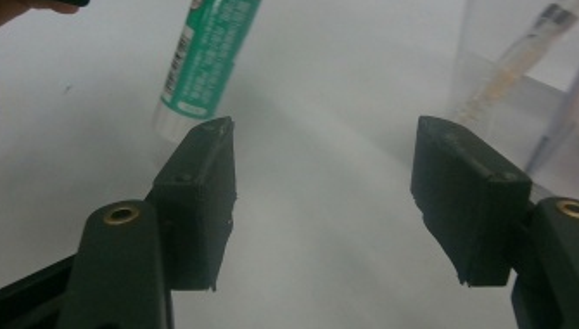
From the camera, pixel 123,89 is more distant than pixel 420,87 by 2 inches.
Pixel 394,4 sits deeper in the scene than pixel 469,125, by 3 inches.
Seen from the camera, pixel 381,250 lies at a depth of 6 inches.
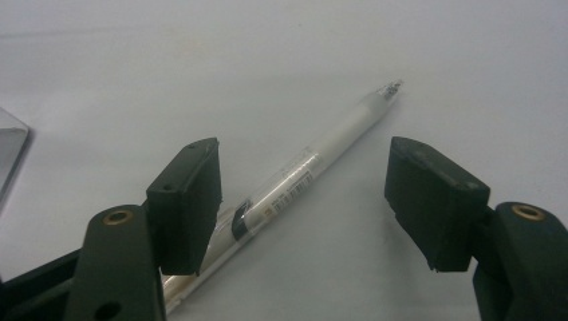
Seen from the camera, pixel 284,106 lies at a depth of 5 inches.
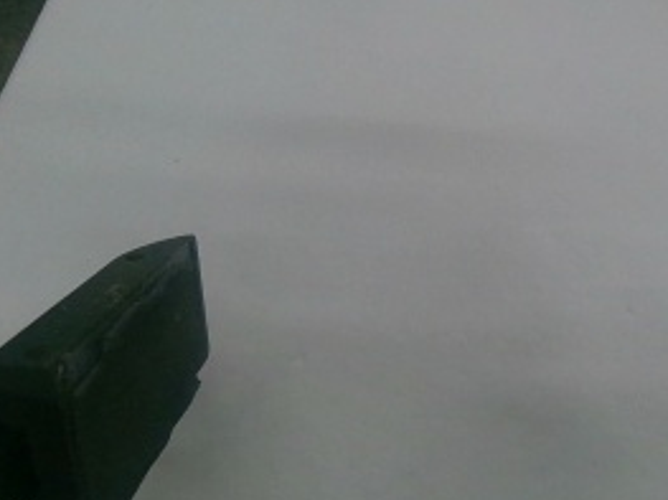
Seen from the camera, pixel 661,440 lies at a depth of 4 inches.
